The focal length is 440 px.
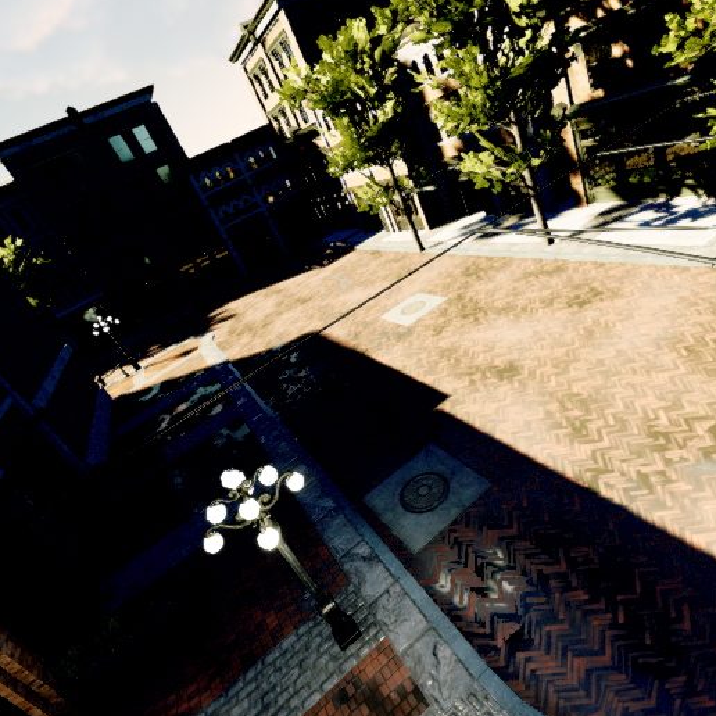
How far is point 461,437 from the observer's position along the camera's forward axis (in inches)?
400

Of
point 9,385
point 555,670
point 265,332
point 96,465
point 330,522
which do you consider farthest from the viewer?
point 265,332

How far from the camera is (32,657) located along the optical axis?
7.99 metres

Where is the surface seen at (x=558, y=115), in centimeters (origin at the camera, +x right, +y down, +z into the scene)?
(779, -942, 1681)

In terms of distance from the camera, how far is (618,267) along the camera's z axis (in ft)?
44.4

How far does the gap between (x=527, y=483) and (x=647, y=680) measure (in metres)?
3.38

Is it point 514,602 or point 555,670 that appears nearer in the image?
point 555,670

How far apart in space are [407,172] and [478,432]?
717 inches

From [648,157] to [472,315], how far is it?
28.8 ft

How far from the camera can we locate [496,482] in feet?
28.6

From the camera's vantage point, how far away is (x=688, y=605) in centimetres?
576

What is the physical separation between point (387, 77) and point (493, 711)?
24930mm

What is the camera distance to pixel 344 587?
8025 mm

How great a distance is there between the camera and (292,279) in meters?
30.1

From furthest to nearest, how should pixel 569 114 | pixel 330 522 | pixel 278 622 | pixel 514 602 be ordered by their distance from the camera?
1. pixel 569 114
2. pixel 330 522
3. pixel 278 622
4. pixel 514 602

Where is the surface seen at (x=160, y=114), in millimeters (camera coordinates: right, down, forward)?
(-14702, -18182, 32829)

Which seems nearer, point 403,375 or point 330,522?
point 330,522

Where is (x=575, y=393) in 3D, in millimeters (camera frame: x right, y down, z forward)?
(4828, 771, 9795)

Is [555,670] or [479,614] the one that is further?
[479,614]

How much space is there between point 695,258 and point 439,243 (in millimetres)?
20444

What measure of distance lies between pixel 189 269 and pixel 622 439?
34992mm

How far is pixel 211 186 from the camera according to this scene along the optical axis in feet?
116

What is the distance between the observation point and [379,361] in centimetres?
1494
